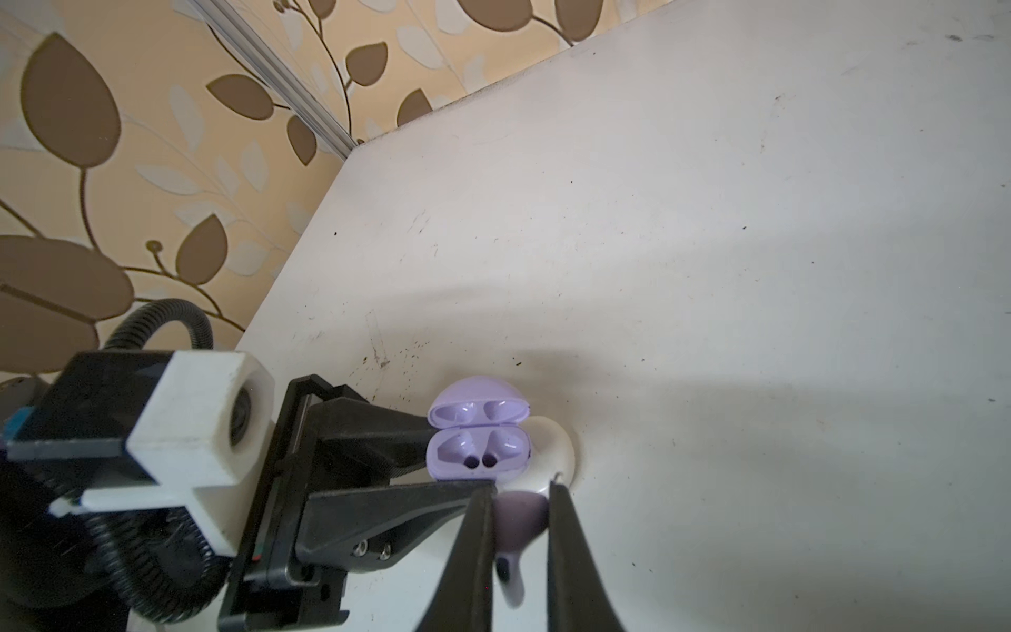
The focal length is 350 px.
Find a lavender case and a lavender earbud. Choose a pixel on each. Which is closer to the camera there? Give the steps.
Lavender case: at (479, 446), depth ≈ 17.3 cm
Lavender earbud: at (521, 507), depth ≈ 9.7 cm
Comparison: 9.7 < 17.3
Closer to the camera: lavender earbud
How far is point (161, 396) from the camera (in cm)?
11.4
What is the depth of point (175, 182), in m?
0.54
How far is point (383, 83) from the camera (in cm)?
63.5
